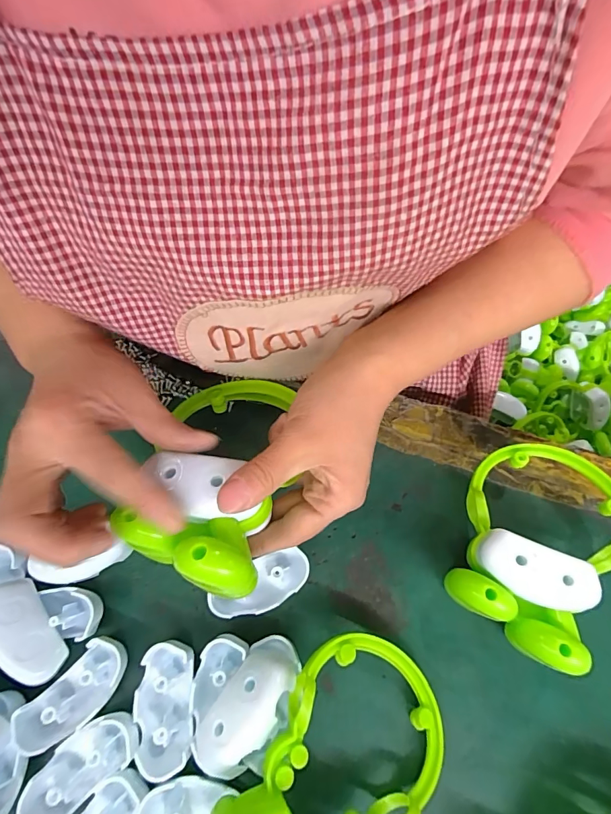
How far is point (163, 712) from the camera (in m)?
0.239
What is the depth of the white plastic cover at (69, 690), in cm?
25.0
